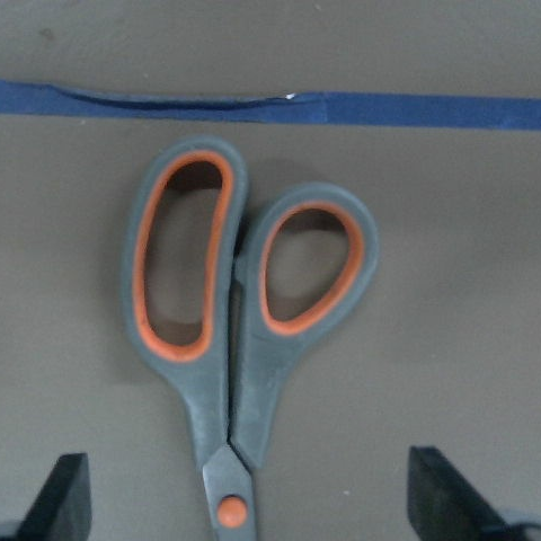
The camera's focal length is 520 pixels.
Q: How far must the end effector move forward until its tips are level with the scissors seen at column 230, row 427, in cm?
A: 1.7 cm forward.
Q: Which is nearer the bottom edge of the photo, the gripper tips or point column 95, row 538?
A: Point column 95, row 538.
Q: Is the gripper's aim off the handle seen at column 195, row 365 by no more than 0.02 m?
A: No
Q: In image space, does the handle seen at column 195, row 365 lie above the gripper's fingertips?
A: Yes.
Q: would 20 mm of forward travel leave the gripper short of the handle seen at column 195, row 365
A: No
